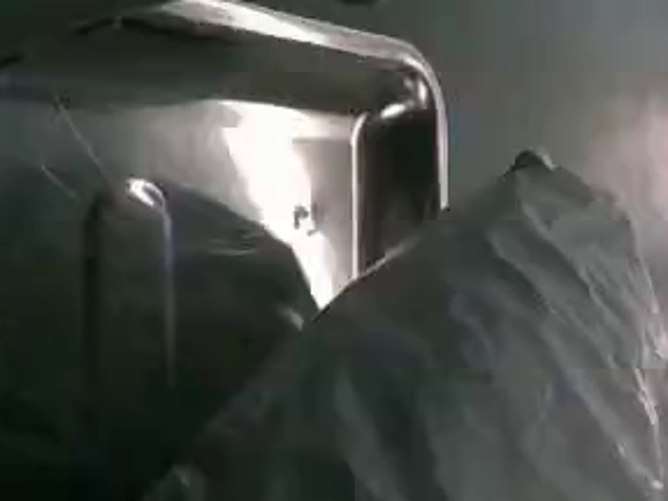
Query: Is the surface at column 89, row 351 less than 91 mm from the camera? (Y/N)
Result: N.
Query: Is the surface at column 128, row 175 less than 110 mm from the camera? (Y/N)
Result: N.
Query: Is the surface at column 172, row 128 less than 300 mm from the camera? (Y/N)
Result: Y.
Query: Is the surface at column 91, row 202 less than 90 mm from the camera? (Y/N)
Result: N.
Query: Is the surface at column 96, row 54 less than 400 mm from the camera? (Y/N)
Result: Y.
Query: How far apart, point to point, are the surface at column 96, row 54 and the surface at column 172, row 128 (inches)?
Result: 0.8
